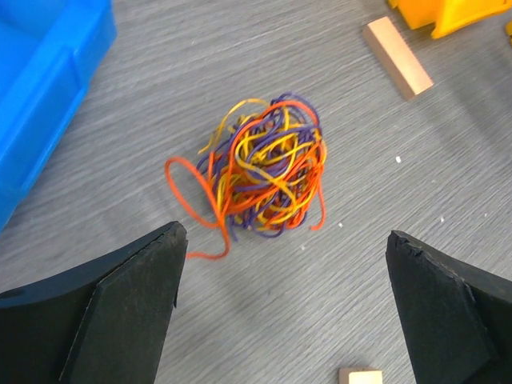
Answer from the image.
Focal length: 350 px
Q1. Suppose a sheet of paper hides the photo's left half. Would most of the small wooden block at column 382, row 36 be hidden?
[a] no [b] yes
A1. a

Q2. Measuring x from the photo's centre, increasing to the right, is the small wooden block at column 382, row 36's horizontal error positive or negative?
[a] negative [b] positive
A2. b

